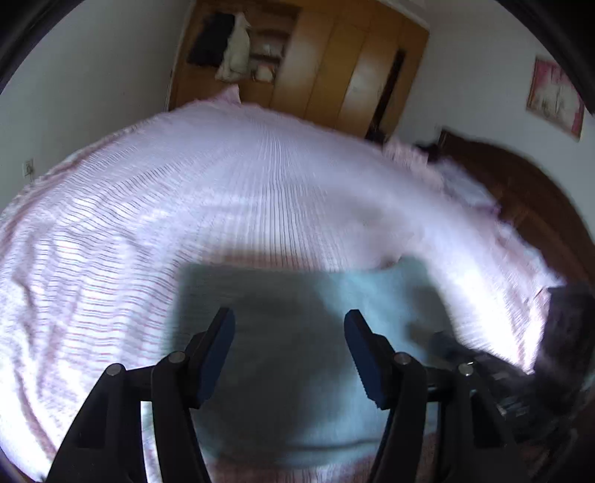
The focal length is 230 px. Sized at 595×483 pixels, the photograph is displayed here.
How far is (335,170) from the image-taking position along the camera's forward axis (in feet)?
1.951

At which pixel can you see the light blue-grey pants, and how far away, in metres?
(298, 353), 0.176 metres

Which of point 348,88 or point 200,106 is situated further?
point 348,88

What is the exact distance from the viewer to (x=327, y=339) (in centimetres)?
19.4

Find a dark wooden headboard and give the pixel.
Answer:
(528, 193)

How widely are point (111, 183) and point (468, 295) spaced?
643 millimetres

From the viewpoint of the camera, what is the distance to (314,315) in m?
0.209

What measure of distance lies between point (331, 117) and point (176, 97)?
2133 millimetres

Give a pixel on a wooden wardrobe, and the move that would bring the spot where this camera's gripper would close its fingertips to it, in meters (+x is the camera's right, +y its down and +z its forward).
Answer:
[335, 67], offset (0.548, -2.189, 1.803)

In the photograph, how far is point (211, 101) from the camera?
1.085m

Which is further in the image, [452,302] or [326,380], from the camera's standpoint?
[452,302]

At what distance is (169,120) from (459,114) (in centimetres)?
236.9

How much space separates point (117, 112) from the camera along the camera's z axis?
1.348 meters

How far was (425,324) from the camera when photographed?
234mm

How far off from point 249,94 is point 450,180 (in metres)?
2.384

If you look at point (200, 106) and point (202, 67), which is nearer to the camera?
point (200, 106)

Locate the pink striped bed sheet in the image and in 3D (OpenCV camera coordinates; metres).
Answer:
(167,193), at (-0.171, -0.087, 0.287)

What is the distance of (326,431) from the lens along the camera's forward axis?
0.426ft

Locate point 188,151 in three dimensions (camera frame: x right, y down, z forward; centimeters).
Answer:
(-21.1, -21.9, 41.8)

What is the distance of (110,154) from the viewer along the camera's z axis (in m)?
0.326

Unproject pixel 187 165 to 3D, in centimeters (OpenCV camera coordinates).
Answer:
(-18.3, -16.2, 36.6)
